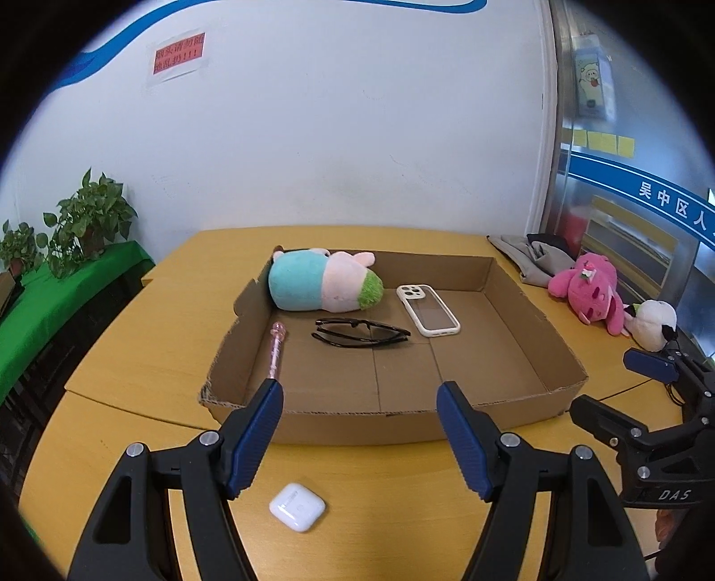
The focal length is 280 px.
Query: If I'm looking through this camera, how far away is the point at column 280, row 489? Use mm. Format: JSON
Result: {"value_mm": 222}
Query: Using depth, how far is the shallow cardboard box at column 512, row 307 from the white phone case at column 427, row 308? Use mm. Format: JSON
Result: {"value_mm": 160}
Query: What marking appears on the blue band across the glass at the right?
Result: The blue band bears white Chinese characters.
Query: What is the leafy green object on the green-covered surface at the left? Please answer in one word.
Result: Plant
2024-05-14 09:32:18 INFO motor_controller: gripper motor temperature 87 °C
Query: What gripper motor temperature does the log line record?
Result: The log line records a gripper motor temperature of 87 °C.
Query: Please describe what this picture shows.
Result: A shallow cardboard box holding a plush toy, black-framed glasses, a phone case and a pink pen-like item sits on a wooden table, with robotic gripper parts in the foreground and plants and other plush toys nearby.
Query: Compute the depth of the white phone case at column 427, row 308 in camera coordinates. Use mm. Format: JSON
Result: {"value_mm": 481}
